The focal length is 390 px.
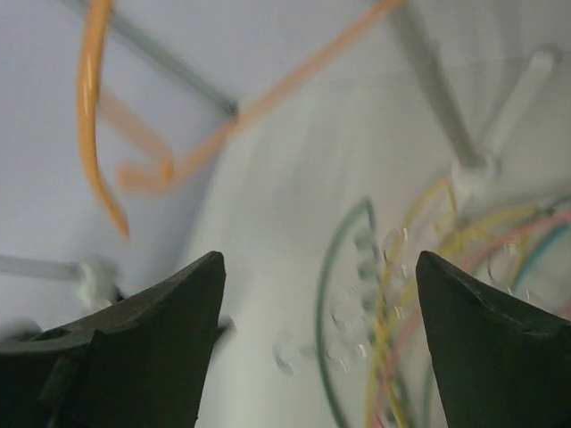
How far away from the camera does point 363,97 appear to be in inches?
27.26

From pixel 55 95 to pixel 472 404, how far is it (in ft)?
2.728

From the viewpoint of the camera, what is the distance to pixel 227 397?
2.104 feet

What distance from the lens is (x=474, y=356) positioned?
89 millimetres

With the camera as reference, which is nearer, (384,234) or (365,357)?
(365,357)

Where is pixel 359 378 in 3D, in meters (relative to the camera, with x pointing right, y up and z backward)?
(0.101, -0.220, -0.506)

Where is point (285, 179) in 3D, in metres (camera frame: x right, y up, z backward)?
(0.001, 0.066, -0.746)

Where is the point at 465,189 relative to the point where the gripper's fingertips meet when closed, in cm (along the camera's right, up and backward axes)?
(22.3, 4.9, -33.6)

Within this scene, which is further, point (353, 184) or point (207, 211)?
point (207, 211)

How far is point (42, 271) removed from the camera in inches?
29.35

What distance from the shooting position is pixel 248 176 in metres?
0.820

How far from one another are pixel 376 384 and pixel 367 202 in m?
0.266

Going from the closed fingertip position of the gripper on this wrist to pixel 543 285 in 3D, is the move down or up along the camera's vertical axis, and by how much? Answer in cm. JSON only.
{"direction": "down", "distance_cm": 6.4}

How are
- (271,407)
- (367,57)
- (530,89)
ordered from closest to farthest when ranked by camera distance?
(530,89), (271,407), (367,57)

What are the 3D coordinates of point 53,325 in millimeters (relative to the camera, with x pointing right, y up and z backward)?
(-435, -212, -771)

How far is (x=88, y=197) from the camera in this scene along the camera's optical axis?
2.593ft

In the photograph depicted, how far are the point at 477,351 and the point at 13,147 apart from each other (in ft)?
2.642

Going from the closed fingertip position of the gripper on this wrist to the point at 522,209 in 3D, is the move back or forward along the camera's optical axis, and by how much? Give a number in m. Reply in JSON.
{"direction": "forward", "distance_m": 0.293}

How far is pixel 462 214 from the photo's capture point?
484mm

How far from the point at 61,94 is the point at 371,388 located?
0.727 meters

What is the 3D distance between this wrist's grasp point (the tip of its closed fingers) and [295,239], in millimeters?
523

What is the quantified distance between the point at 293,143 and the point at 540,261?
492 mm

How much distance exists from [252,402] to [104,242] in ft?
1.470

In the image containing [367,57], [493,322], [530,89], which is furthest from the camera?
[367,57]

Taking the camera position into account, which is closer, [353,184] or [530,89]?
[530,89]

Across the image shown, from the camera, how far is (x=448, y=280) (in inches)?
4.27

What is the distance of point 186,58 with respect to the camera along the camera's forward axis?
2.740 feet
